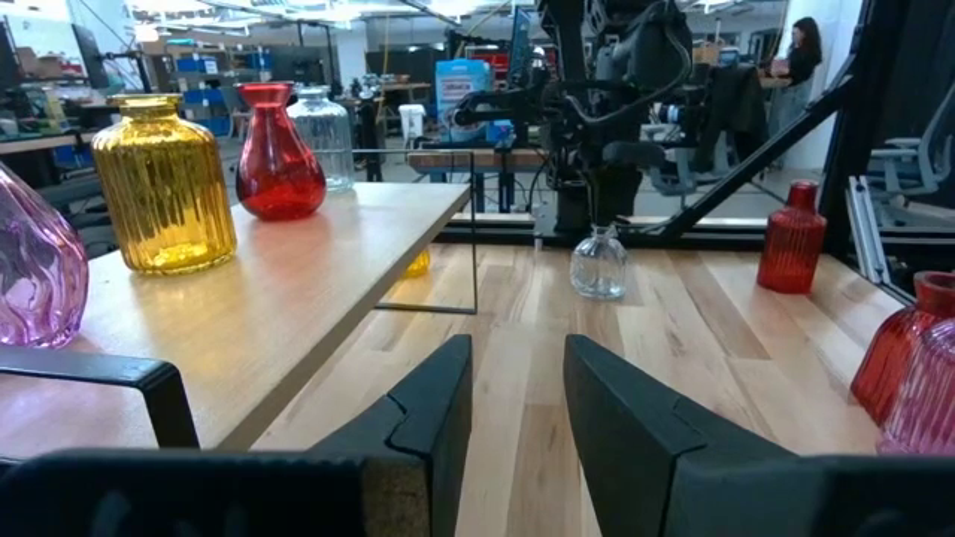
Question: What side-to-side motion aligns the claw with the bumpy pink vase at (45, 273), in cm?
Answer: 17.9 cm left

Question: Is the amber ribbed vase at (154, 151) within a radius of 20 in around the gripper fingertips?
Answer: yes

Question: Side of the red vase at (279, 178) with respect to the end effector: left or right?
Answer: left

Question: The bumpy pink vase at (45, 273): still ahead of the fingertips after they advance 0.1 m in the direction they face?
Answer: no

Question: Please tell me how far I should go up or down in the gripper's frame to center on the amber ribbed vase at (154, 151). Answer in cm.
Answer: 3.0 cm up

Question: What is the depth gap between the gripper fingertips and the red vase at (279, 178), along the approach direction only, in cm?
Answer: 26.9 cm

